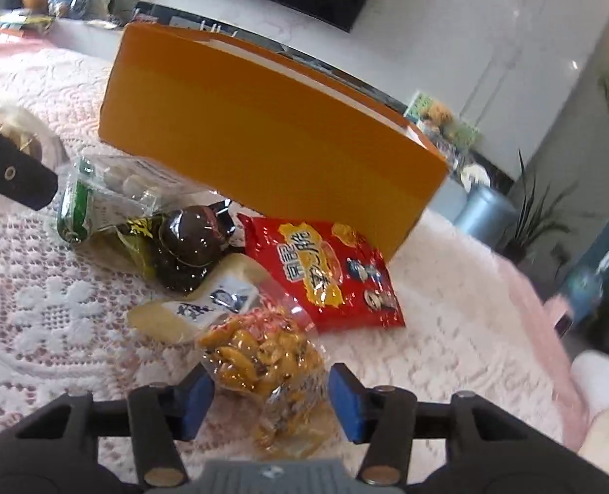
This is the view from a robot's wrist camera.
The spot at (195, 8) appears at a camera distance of 1.614 m.
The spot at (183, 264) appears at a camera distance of 0.198 m.
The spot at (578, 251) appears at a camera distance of 1.948 m.
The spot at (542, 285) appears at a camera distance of 2.093 m.
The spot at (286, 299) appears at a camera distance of 0.199 m.
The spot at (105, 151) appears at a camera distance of 0.280 m.
